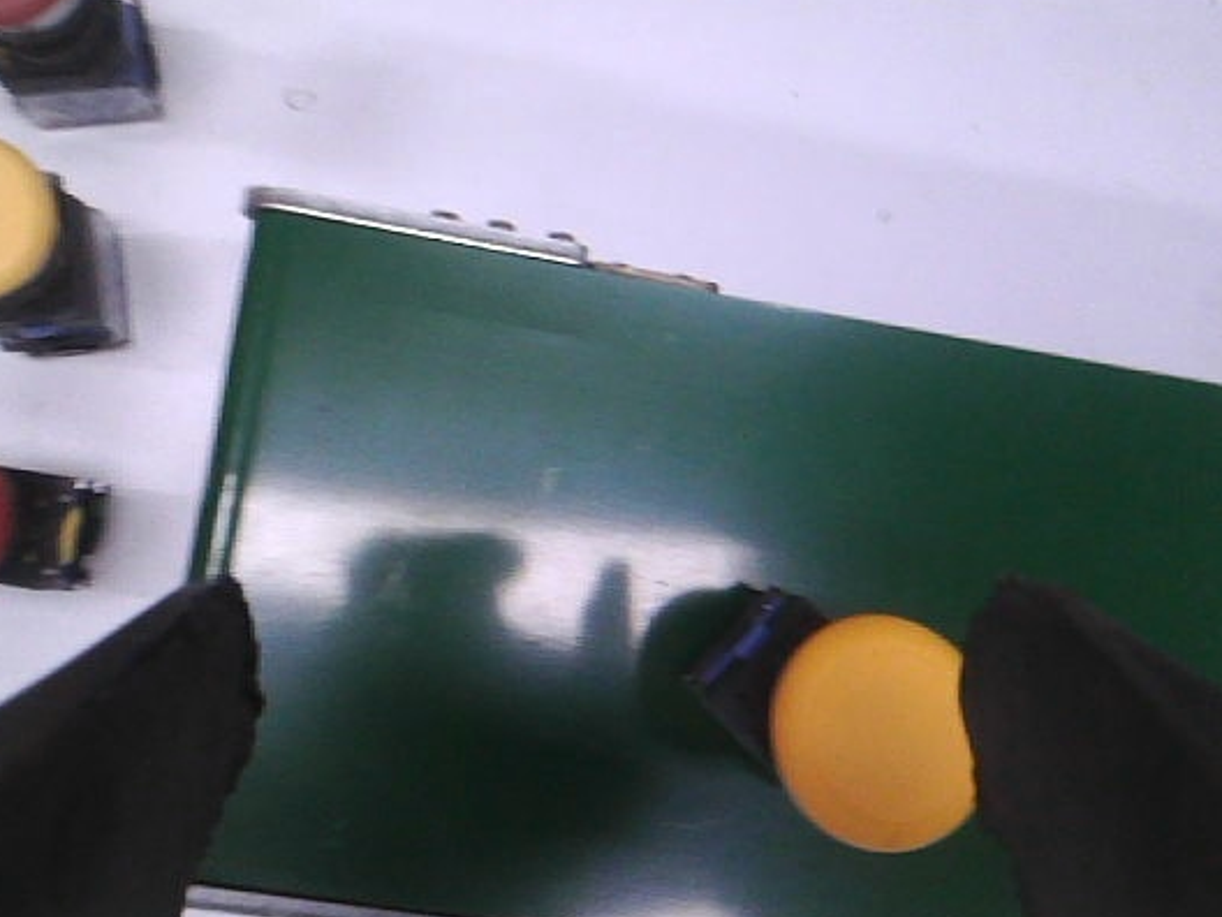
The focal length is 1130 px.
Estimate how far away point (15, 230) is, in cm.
24.8
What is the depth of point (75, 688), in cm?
8.5
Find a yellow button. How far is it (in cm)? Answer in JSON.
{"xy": [873, 756], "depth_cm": 20.3}
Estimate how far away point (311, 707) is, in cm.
24.8
